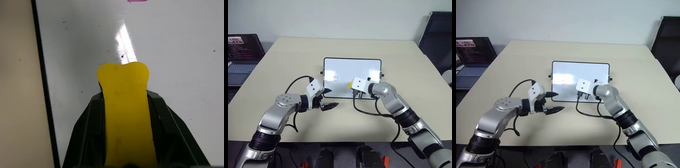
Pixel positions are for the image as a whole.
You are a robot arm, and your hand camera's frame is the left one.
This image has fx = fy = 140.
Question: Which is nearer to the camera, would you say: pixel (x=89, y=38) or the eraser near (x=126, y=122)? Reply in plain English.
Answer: The eraser near (x=126, y=122), by the look of it.

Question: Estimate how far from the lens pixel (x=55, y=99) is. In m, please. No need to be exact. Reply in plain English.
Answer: Its depth is about 0.10 metres.

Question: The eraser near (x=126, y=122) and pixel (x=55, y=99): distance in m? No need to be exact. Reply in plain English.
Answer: It's about 0.06 metres.

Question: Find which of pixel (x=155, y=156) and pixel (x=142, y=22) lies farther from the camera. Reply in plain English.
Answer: pixel (x=142, y=22)

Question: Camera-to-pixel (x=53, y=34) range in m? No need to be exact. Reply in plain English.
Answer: Estimated at 0.12 metres.

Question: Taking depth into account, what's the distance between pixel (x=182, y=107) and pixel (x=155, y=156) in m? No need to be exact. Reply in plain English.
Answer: It's about 0.05 metres.

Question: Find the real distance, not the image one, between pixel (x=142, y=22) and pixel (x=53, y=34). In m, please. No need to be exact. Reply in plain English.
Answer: Estimated: 0.08 metres.

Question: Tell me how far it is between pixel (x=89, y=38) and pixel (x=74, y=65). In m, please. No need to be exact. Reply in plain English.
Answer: Just about 0.03 metres.

